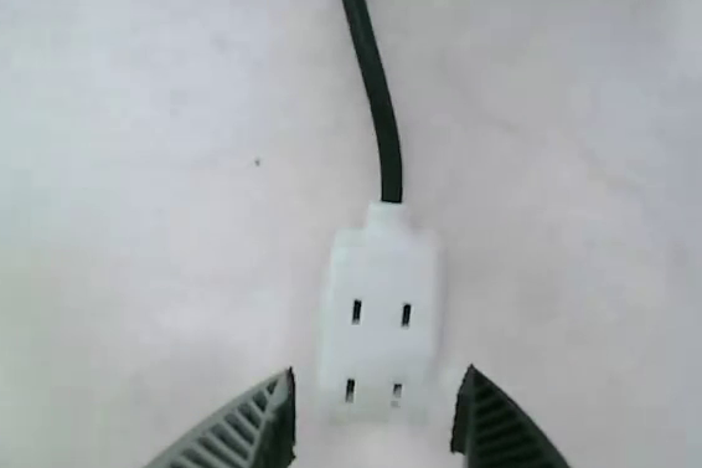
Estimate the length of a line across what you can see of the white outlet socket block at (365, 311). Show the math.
Real size ~ 3.3 cm
Edges: (321, 309), (440, 316)
Size in pixels = sqrt((440 - 321)**2 + (316 - 309)**2) = 119 px
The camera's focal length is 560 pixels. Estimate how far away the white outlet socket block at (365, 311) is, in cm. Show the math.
Distance from the camera = focal length * real size / size in pixels = 560 * 3.3 / 119 = 15.5 cm
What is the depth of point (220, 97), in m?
0.139
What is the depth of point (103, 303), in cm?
16.2
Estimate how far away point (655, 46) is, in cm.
12.8
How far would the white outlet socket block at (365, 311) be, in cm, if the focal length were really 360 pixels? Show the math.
Distance from the camera = focal length * real size / size in pixels = 360 * 3.3 / 119 = 10.0 cm
